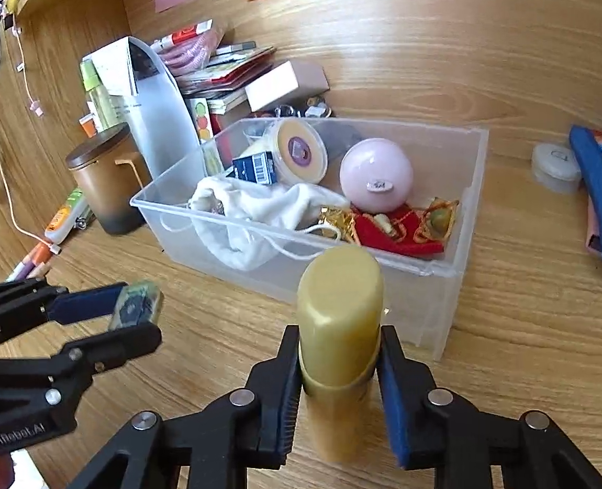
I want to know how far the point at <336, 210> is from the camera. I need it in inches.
9.5 inches
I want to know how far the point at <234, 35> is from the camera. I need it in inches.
15.0 inches
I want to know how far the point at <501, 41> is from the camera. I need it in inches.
9.5 inches
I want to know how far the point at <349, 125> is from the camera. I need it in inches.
10.9 inches
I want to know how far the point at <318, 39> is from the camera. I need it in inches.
13.4 inches
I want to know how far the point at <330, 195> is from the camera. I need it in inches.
10.0 inches
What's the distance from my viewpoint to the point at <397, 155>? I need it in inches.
9.3 inches
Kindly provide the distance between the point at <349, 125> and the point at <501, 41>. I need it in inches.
7.8 inches
